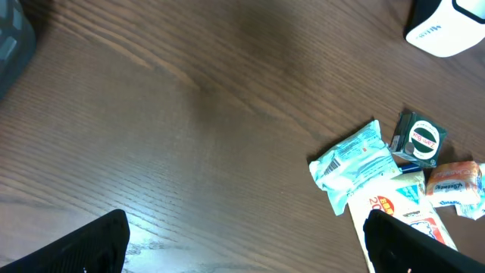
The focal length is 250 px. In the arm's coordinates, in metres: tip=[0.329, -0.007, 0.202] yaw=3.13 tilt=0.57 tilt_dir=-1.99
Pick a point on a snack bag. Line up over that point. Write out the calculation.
Snack bag: pixel (453, 188)
Spot straight below the gripper: (199, 175)
Offset right in the image ≈ 0.320 m
Offset up in the image ≈ -0.015 m
Image right, in the arm's axes = (cos(yaw), sin(yaw)) = (cos(3.13), sin(3.13)) = (-1.000, 0.012)
Image up, in the arm's axes = (-sin(yaw), cos(yaw)) = (-0.012, -1.000)
Move = offset right × image right + offset up × image up = 0.320 × (-1.000, 0.012) + (-0.015) × (-0.012, -1.000) = (-0.320, 0.019) m
New position = tip + move = (0.329, -0.007) + (-0.320, 0.019) = (0.009, 0.012) m
Distance to move = √((-0.320)² + 0.019²) = 0.321 m
Lined up before the move (within 0.02 m)? 0.321 ≥ 0.02, so no
